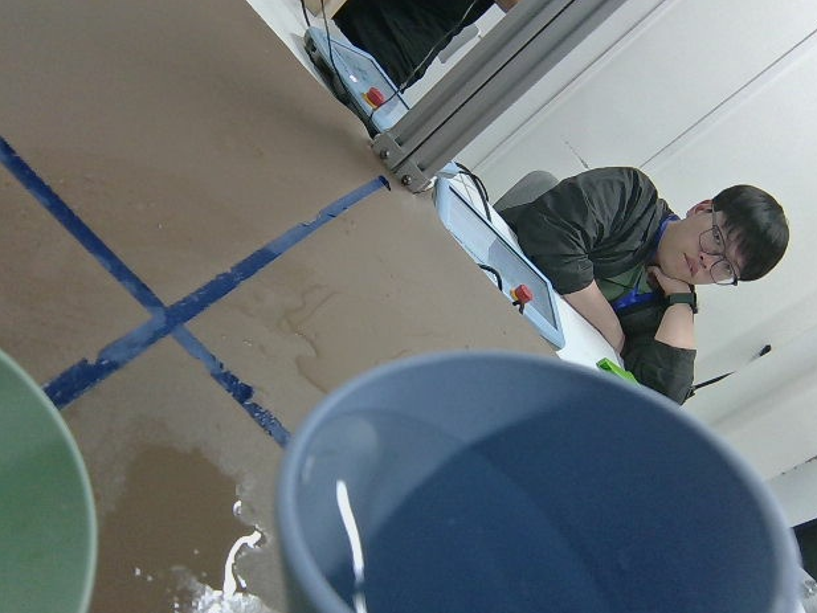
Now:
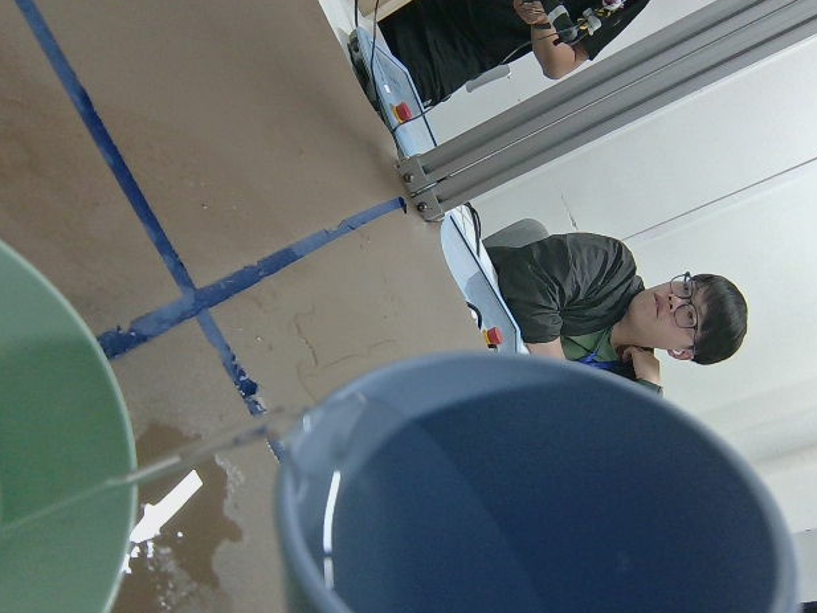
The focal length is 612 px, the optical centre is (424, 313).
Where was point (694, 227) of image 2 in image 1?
[709, 134]
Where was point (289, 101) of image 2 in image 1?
[237, 107]
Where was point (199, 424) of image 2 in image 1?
[194, 438]
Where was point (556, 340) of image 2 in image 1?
[592, 285]
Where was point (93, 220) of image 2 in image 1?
[36, 262]
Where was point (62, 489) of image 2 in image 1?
[27, 525]
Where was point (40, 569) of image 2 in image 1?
[16, 610]
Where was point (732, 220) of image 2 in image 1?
[747, 116]
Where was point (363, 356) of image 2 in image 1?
[370, 338]
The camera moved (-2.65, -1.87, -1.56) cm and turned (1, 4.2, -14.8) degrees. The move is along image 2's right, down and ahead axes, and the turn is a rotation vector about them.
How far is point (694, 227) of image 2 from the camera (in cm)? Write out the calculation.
Same point in image 1: (709, 134)
Lens distortion: small
Corrected for the turn = (709, 134) rotated by (-1, -4.2, 14.8) degrees = (689, 221)
Shift in y = 221 - 227 = -6 px, too small to triangulate
Estimated depth ≈ 235.4 cm
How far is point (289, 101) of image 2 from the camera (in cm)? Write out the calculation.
Same point in image 1: (237, 107)
Lens distortion: small
Corrected for the turn = (237, 107) rotated by (-1, -4.2, 14.8) degrees = (248, 67)
Shift in x = 248 - 289 = -41 px
Pixels from centre = 248 - 424 = -176 px
Depth = (focal length * move right - pixels from centre * move ahead) / shift = (612 * (-2.65) - (-176) * (-1.56)) / (-41) = (-1621.8 - 274.56) / (-41) = -1896.36 / (-41) = 46.3 cm
